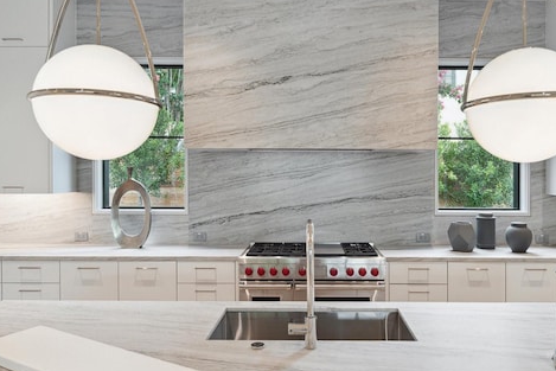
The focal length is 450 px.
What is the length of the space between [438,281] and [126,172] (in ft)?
8.35

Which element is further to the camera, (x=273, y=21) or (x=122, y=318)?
(x=273, y=21)

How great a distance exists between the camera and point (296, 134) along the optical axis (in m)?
3.12

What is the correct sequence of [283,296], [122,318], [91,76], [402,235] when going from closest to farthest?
[91,76] < [122,318] < [283,296] < [402,235]

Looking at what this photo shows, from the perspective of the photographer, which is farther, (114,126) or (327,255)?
(327,255)

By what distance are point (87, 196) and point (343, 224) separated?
6.77 feet

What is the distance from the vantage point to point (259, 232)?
358 centimetres

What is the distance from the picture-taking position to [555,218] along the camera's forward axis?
11.3ft

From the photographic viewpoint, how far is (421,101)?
3044mm

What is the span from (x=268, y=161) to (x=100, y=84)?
8.08 ft

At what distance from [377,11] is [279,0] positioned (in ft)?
2.24

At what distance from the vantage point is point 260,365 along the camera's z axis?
1303mm

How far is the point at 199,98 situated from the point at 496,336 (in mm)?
2383

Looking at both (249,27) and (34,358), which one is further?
(249,27)

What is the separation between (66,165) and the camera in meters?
3.61

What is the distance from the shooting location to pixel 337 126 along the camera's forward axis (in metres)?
3.10

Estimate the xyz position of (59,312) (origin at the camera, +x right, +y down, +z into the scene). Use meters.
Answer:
(-0.85, 0.50, 1.84)

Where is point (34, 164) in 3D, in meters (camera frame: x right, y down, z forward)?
(-1.74, -0.15, 3.40)

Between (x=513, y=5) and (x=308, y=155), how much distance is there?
6.70 ft

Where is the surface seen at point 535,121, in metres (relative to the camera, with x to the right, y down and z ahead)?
(0.64, -0.16, 1.08)

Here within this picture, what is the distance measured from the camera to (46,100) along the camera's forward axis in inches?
46.6

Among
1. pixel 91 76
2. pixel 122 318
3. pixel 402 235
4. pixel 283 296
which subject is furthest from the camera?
pixel 402 235

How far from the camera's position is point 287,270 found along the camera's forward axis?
9.53ft
